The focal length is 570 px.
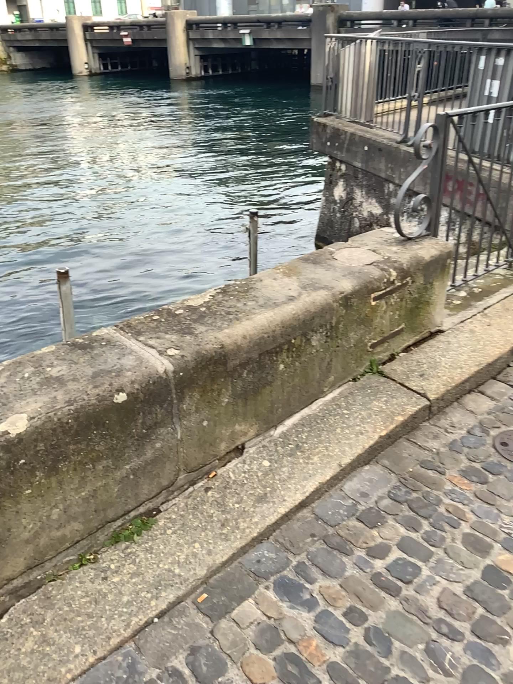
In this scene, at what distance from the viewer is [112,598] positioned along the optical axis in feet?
5.64

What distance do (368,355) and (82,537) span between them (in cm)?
143

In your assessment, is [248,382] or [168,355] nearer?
[168,355]

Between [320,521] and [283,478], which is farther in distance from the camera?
[283,478]

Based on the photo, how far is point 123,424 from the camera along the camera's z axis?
5.84ft

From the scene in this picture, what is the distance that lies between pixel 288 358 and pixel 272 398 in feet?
0.56

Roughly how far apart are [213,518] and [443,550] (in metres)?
0.76

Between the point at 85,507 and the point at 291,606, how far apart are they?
71 centimetres

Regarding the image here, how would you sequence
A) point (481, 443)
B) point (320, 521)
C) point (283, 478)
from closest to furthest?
point (320, 521), point (283, 478), point (481, 443)

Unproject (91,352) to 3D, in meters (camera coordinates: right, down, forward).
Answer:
(-0.55, 0.06, 1.90)

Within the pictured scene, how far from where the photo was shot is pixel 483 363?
8.72 ft

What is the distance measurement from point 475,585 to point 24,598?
1.36 m

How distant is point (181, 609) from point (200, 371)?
73cm

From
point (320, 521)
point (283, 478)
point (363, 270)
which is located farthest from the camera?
point (363, 270)

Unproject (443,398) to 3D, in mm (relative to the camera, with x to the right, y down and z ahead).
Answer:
(808, 273, 2445)

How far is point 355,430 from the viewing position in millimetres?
2316

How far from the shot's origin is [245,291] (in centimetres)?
232

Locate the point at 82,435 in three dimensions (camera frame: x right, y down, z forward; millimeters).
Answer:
(-512, 300, 1691)

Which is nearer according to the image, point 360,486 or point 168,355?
point 168,355

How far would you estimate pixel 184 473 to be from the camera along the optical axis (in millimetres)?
2102

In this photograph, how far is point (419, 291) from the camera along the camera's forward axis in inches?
102

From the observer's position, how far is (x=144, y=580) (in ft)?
5.81

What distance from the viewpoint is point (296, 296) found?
2.29m
